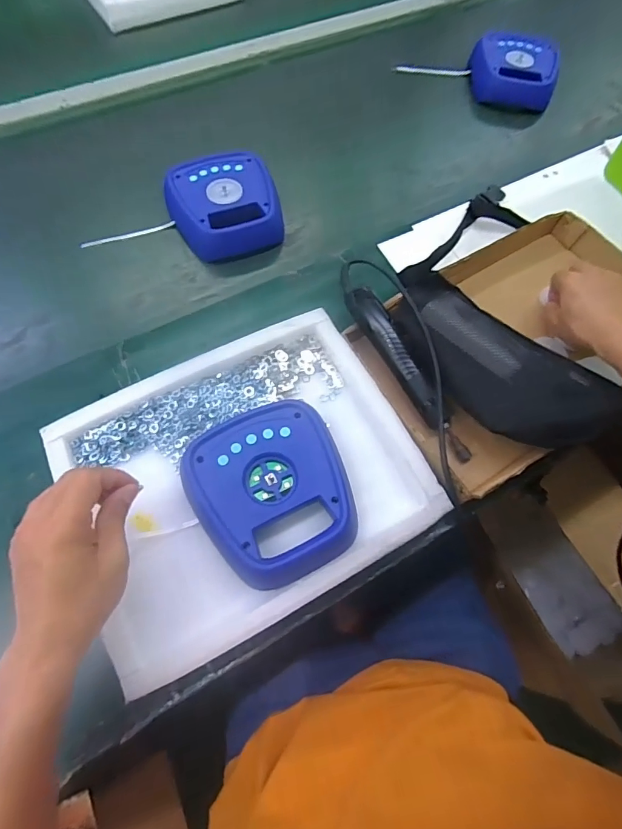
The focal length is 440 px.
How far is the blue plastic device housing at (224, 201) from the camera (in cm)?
65.6
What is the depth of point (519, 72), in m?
0.790
